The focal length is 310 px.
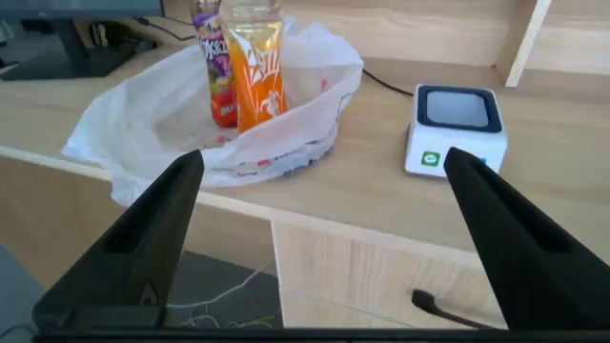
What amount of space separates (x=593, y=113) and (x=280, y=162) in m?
0.49

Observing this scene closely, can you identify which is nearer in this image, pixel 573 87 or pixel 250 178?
pixel 250 178

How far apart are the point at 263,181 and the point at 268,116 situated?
78mm

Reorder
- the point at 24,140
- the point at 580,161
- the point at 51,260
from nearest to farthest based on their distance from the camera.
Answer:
the point at 580,161, the point at 24,140, the point at 51,260

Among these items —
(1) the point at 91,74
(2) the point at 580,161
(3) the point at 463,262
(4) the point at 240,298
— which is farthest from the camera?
(4) the point at 240,298

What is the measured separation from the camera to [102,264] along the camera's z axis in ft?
0.22

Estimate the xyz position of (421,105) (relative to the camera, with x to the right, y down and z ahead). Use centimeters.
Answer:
(13.9, -7.9, 36.6)

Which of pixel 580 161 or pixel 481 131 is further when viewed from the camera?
pixel 580 161

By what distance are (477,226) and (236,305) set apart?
132.1 cm

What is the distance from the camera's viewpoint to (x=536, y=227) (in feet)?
0.28

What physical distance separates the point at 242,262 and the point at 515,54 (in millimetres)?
1211

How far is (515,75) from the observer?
0.55 meters

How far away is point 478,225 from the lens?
10.1 centimetres

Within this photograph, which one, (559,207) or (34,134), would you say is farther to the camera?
(34,134)

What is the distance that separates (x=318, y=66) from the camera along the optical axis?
1.393 ft

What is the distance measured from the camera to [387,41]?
67.4 cm

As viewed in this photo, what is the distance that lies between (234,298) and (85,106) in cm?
97.8

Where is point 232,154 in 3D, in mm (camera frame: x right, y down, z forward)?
(-72, -17, 308)

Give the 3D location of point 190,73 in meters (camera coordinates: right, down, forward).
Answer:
(-0.172, -0.148, 0.467)

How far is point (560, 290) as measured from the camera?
6.6 centimetres

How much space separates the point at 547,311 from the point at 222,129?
0.44 metres

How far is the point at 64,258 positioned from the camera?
960 mm

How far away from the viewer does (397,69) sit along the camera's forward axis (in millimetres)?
640
